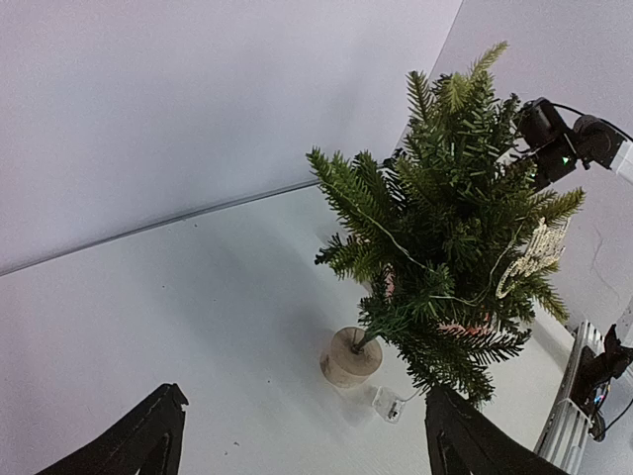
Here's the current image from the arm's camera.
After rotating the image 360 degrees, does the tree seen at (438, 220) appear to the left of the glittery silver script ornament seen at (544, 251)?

yes

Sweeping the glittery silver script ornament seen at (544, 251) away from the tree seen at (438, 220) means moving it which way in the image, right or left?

right

